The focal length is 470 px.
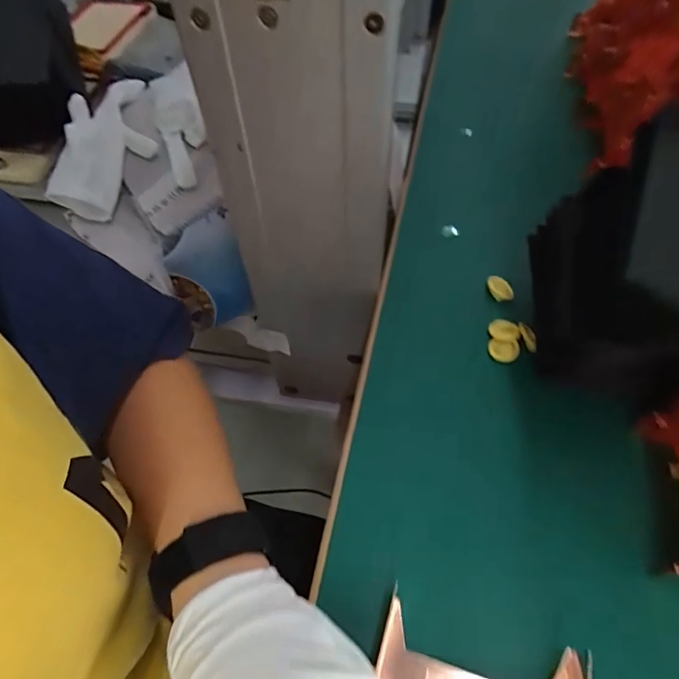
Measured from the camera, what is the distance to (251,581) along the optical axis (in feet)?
0.75

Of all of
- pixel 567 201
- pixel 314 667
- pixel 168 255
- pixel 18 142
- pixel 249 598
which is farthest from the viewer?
pixel 18 142

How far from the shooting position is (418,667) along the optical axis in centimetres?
22.1

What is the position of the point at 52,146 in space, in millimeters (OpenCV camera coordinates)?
(-276, -185, 452)

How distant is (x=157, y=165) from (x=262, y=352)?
0.22 meters

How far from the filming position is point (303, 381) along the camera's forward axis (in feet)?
1.68

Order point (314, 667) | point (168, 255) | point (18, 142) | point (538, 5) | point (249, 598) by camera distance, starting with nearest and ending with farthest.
point (314, 667) → point (249, 598) → point (168, 255) → point (18, 142) → point (538, 5)

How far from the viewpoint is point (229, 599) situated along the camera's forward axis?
8.60 inches

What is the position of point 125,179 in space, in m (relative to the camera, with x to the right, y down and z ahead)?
(-0.211, -0.158, 0.465)

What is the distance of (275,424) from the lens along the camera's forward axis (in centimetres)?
65.5

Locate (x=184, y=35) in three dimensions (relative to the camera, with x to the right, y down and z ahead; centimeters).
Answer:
(-7.5, -14.6, 22.7)

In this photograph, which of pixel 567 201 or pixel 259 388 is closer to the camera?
pixel 567 201

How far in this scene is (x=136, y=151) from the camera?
471mm

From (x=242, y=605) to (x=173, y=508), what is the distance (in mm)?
66

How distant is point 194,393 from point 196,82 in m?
0.18

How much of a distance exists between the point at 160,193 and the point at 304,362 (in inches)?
8.72

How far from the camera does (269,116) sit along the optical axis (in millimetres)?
338

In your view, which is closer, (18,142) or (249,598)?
(249,598)

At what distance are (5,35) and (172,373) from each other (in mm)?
375

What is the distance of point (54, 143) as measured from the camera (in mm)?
448

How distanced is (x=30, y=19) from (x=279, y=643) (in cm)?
54.8

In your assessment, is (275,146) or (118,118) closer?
(275,146)

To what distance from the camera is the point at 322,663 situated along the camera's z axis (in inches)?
7.47
